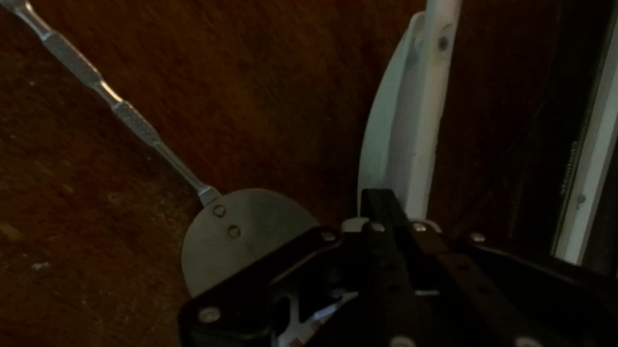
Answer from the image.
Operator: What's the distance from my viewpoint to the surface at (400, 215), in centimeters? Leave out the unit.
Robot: 13.9
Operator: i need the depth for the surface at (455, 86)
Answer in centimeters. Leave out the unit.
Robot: 20.6
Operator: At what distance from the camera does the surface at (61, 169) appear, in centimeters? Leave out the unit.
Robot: 12.6
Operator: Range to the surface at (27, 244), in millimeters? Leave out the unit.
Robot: 127
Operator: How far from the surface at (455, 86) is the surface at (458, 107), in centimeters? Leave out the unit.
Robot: 1.4
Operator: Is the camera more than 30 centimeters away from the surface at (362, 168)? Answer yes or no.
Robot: no
